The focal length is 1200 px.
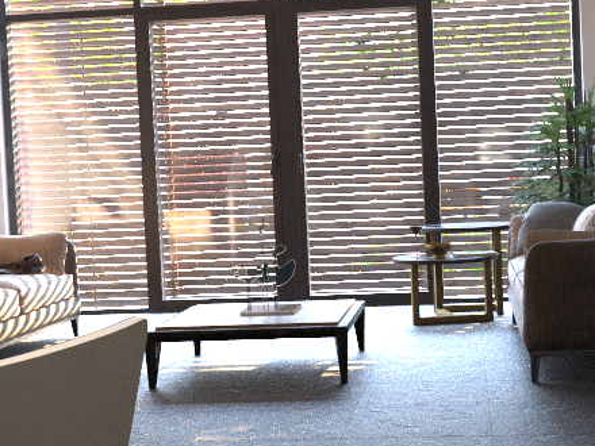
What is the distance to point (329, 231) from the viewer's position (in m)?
9.41

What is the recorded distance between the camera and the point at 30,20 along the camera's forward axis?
9590mm

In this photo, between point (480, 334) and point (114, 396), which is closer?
point (114, 396)

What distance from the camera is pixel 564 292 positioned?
18.7 ft

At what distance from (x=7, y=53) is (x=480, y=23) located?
3.75 meters

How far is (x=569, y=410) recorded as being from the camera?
201 inches

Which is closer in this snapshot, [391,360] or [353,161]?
[391,360]

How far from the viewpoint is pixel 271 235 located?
9481 millimetres

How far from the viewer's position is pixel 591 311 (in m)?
5.68

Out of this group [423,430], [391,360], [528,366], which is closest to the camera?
[423,430]

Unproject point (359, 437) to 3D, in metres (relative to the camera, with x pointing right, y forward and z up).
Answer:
(0.25, 4.81, -0.86)

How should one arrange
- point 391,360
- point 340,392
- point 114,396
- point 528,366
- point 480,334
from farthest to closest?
point 480,334 → point 391,360 → point 528,366 → point 340,392 → point 114,396

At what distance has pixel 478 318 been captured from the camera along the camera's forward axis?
8.11m

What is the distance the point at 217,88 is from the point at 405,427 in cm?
504

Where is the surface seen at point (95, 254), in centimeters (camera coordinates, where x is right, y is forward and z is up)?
(-162, 968, -26)

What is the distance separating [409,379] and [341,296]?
331 centimetres

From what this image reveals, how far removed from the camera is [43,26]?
9.65 metres

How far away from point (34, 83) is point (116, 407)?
8.61 meters

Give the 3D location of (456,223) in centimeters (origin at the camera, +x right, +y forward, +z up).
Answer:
(119, 894, -1)

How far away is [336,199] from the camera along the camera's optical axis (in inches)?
370

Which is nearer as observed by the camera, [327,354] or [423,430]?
[423,430]

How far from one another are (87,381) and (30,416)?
112 mm

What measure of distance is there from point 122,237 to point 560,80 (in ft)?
12.1
